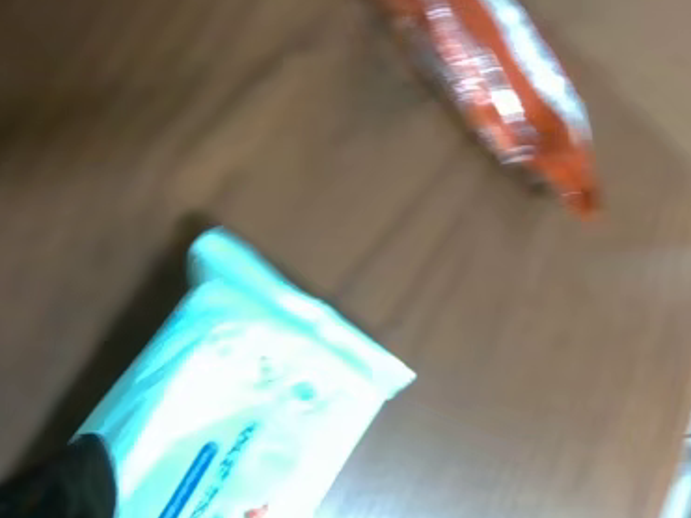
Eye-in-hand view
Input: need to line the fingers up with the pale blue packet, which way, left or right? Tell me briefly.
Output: Left, I think.
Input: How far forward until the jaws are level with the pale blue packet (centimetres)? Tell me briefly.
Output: 8.1 cm.
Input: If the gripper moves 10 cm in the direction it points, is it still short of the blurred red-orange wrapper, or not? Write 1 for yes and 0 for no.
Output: 1
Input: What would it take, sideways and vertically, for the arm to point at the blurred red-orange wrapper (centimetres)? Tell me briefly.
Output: Move 2.6 cm to the right and 5.0 cm up.
